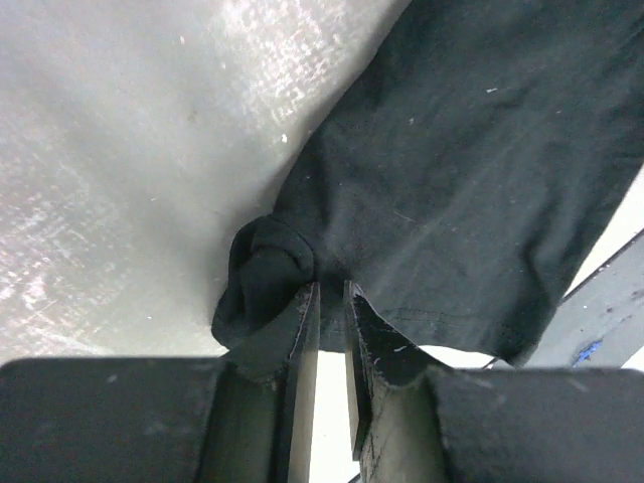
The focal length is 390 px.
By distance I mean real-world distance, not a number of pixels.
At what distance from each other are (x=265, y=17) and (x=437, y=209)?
3.82 inches

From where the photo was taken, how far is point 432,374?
3.3cm

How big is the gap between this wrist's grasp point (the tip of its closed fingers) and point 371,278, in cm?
2.2

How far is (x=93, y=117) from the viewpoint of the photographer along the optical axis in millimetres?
115

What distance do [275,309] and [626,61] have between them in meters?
0.20

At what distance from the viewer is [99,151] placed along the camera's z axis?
119 mm

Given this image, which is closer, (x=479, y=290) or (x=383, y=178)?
(x=383, y=178)

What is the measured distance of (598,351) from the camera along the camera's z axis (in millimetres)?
291

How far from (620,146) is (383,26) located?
0.487 feet

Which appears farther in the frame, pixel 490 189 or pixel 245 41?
pixel 490 189

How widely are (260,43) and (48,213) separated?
0.09 meters

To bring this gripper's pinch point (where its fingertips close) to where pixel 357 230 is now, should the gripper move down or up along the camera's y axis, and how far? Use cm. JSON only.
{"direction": "up", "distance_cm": 2.3}

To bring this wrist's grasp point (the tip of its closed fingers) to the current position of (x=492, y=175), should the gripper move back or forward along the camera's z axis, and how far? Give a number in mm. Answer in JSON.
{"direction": "forward", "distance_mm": 30}

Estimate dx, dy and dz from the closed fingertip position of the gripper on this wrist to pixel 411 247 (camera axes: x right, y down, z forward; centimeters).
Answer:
(3.5, -1.7, 1.9)

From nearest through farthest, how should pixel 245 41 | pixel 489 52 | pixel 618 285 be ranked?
pixel 245 41 → pixel 489 52 → pixel 618 285

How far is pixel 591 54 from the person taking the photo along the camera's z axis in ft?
0.57

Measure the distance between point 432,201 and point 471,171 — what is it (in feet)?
0.07

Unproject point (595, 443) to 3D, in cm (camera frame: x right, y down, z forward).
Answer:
(2.0, 1.5, 2.9)

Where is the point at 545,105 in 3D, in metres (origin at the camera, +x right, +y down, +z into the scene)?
(0.099, -0.062, 0.176)

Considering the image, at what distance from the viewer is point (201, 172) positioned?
5.27 inches

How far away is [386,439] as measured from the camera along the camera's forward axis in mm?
57

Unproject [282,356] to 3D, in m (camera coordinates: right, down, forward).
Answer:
(-0.009, 0.023, 0.079)

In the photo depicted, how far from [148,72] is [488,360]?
0.24m

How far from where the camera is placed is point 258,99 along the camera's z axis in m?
0.13

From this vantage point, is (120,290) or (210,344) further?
(210,344)

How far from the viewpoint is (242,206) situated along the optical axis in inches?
5.66

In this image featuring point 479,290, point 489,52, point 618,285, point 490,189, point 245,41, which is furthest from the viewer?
point 618,285
